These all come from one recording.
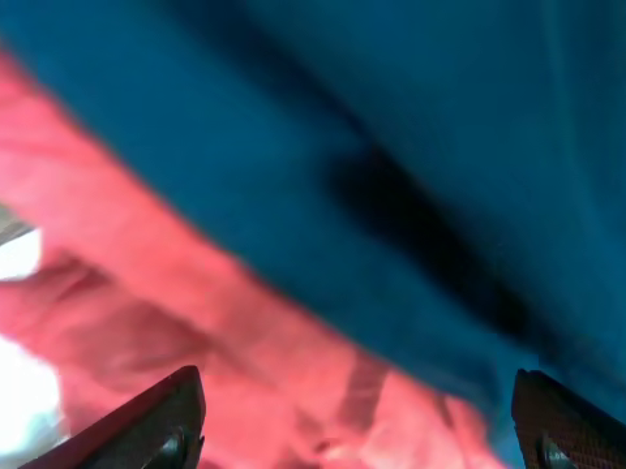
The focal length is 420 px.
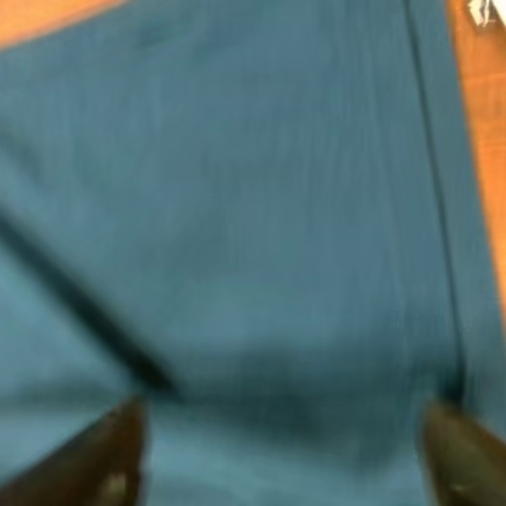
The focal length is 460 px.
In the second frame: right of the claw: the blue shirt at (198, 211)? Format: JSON {"result": false}
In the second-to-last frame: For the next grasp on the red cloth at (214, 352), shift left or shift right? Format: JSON {"result": "left"}
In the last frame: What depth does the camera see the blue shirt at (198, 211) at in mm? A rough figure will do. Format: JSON {"result_mm": 228}
